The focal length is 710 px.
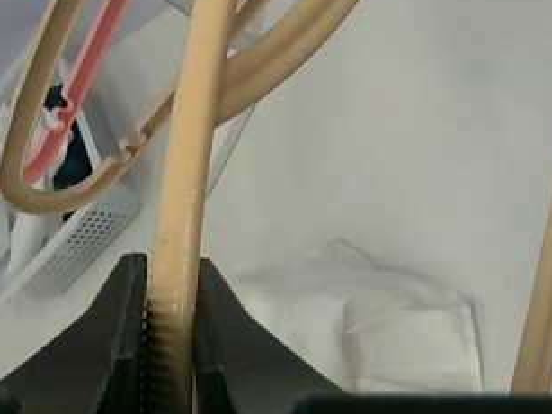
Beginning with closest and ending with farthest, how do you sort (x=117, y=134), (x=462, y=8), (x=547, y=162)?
(x=547, y=162), (x=462, y=8), (x=117, y=134)

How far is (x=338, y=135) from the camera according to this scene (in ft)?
2.380

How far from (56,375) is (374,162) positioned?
0.622 meters

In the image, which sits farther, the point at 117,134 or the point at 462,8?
the point at 117,134

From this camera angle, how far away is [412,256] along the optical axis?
2.098ft

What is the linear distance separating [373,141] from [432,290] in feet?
0.528

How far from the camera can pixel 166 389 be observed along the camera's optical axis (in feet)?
0.342

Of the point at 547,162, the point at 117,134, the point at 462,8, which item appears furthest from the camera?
the point at 117,134

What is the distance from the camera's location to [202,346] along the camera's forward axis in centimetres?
9.7

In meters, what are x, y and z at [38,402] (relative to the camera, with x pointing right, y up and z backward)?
(-0.025, -0.021, -0.074)

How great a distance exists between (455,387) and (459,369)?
0.014 metres

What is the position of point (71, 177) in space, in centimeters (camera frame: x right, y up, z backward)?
(-25.1, 3.6, -83.8)

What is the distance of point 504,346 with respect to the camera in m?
0.571

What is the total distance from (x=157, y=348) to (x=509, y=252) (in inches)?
20.59

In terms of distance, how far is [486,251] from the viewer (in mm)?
601

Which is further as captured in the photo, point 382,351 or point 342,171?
point 342,171

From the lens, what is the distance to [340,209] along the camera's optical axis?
69.9cm

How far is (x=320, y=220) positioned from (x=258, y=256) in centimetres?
8.2

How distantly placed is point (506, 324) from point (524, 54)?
23.0cm

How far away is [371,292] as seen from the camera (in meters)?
0.651

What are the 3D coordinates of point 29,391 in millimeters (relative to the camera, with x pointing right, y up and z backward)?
(-28, -21, -77)

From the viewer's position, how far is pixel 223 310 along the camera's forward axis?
0.111 meters
